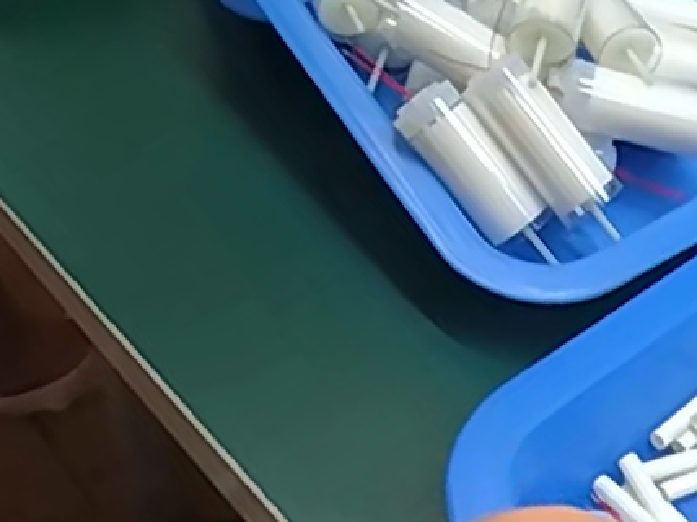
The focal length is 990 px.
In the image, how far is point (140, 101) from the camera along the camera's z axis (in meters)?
0.461

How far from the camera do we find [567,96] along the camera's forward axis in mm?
286

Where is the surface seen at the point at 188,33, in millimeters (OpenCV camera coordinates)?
(-68, -98, 434)

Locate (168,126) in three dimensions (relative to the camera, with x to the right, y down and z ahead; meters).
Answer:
(-0.083, -0.064, 0.476)

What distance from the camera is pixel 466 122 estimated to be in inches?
11.18

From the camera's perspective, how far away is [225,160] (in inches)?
19.47

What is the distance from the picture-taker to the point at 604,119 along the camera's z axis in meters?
0.289

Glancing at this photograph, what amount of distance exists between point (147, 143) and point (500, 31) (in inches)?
9.73

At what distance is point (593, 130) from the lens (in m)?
0.293

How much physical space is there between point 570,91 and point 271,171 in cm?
23.6

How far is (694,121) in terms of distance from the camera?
0.926 feet

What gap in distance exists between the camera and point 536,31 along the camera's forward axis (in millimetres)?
284

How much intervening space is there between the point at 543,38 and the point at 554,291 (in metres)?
0.077

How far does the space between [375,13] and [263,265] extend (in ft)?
0.836

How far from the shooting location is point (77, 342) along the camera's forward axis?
46.71 inches

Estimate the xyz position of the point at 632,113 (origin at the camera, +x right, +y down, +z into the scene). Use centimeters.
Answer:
(8.5, -4.4, 28.7)
